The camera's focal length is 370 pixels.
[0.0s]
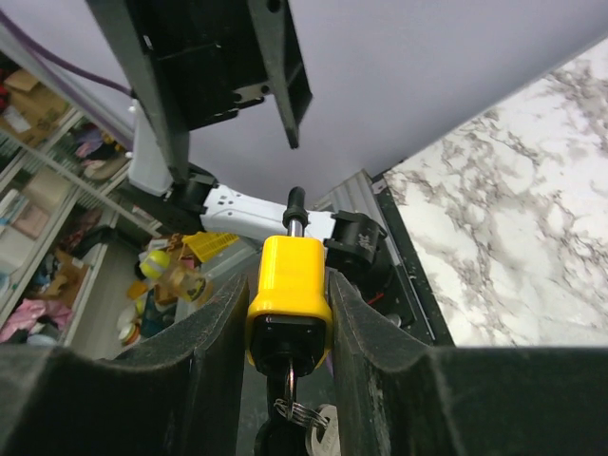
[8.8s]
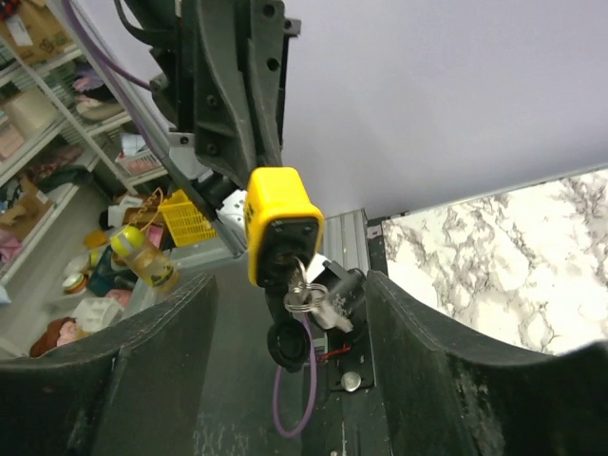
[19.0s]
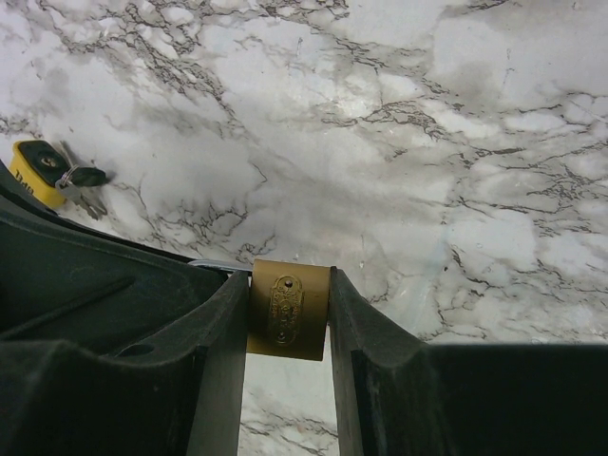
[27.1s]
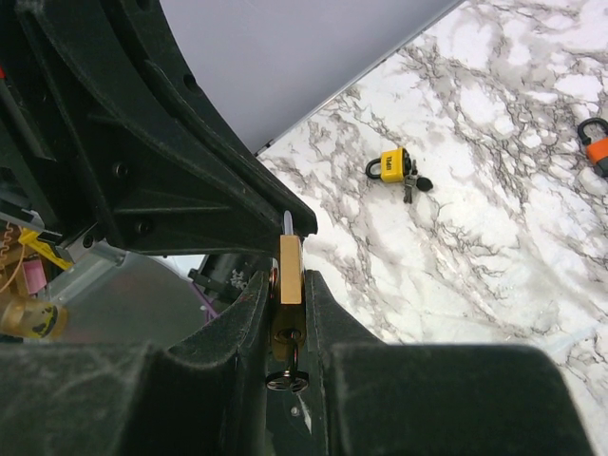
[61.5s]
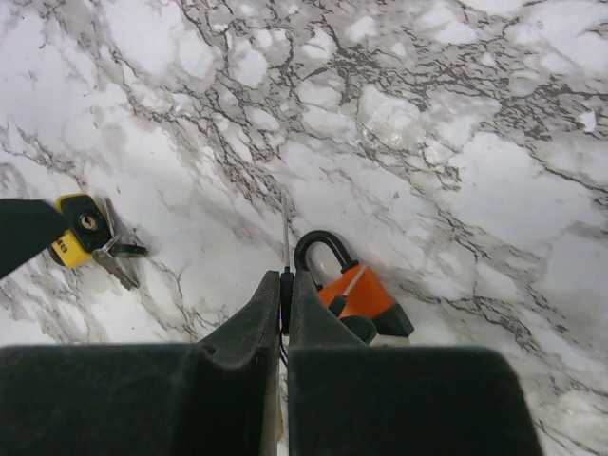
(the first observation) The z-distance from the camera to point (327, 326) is twelve centimetres.
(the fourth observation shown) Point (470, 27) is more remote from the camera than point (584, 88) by twelve centimetres.
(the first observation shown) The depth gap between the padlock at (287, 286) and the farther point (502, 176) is forty-eight centimetres.
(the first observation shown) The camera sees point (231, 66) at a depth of twenty-five centimetres.
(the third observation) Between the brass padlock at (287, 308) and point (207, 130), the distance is fifteen centimetres.
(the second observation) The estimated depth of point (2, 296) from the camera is one hundred fifty-five centimetres.
